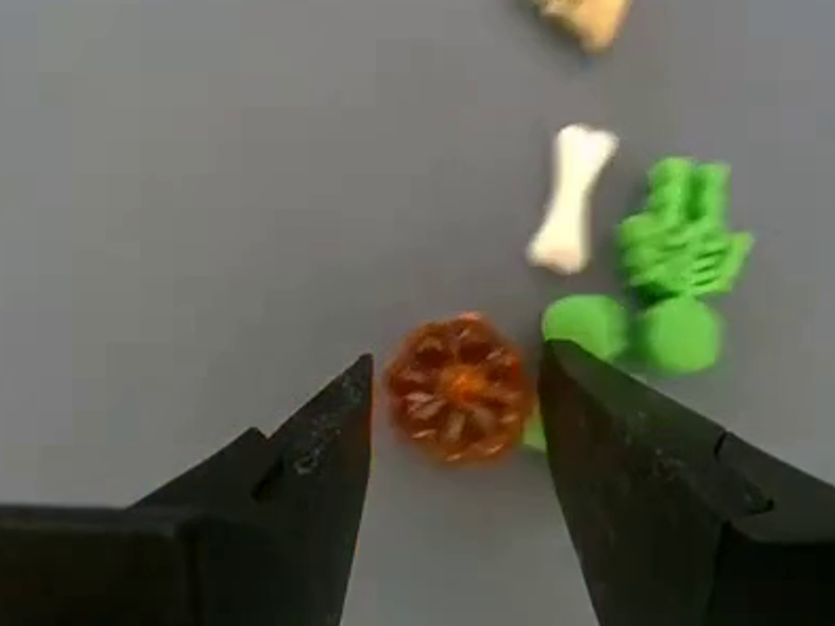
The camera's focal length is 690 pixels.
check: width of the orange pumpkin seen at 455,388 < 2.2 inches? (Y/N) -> Y.
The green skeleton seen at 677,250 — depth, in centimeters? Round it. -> About 11 centimeters.
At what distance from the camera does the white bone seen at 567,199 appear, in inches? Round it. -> About 4 inches.
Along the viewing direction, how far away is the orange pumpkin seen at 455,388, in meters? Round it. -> About 0.11 meters.
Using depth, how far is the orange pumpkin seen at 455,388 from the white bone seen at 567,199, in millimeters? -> About 36 millimeters.
